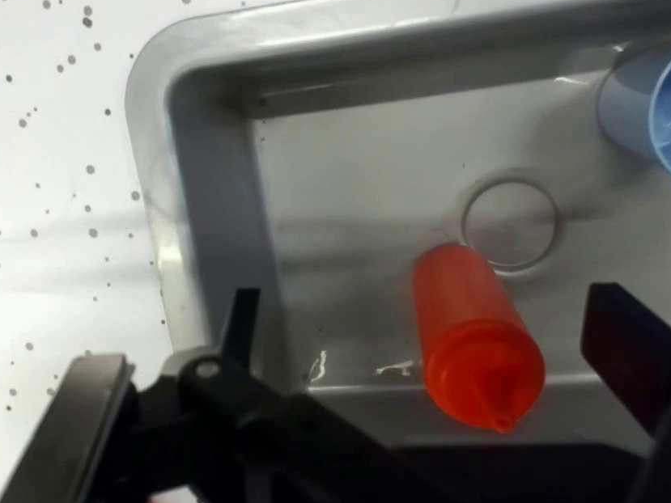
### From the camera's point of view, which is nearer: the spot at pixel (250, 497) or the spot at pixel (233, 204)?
the spot at pixel (250, 497)

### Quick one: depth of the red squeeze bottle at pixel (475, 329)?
approximately 0.171 meters

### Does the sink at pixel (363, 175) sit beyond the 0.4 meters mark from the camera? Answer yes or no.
no

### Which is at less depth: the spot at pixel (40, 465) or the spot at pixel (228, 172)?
the spot at pixel (40, 465)

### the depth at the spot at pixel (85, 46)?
approximately 0.191 meters

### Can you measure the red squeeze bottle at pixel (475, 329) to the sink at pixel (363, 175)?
approximately 0.107 meters

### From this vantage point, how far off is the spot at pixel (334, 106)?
approximately 0.252 meters

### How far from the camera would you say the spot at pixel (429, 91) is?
approximately 0.245 meters

